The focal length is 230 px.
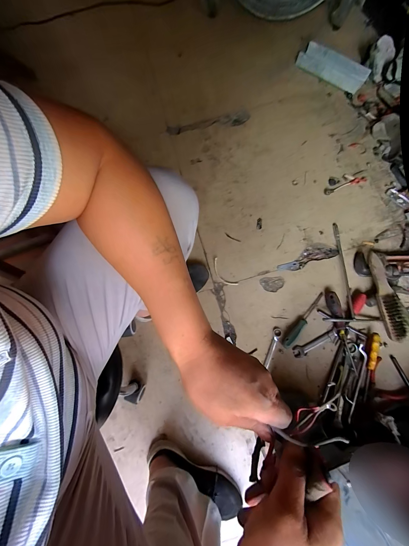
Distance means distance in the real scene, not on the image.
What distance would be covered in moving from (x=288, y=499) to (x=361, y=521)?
258 mm

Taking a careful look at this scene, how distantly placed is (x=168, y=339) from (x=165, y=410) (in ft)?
1.727

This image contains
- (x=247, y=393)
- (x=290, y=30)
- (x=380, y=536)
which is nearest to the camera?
(x=247, y=393)

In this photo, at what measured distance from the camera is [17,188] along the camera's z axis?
0.138 m

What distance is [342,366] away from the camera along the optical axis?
24.08 inches

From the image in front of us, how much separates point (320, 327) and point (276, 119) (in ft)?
2.350

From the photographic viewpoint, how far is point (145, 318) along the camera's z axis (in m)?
0.652

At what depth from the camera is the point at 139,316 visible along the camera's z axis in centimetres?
64.1

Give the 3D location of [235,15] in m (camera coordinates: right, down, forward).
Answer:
(0.125, -1.047, 0.925)

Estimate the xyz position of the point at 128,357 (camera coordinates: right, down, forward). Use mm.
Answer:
(-217, 242, 650)

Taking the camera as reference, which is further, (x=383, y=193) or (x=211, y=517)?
(x=383, y=193)

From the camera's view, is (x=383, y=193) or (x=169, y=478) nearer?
(x=169, y=478)

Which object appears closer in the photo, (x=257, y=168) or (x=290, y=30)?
(x=257, y=168)

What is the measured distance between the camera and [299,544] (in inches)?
6.51

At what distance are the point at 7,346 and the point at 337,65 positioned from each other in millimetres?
1227

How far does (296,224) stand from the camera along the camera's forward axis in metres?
0.721

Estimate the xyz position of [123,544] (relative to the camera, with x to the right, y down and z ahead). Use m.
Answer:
(-0.100, 0.333, 0.279)

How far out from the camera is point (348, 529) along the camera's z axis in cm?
32.3

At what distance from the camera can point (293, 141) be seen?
2.574 ft

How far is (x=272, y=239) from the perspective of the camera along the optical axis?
0.714 m

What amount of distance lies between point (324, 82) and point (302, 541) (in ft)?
3.900

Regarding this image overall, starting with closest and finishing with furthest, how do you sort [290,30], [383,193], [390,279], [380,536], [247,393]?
[247,393] → [380,536] → [390,279] → [383,193] → [290,30]

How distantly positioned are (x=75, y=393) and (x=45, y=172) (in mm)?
275
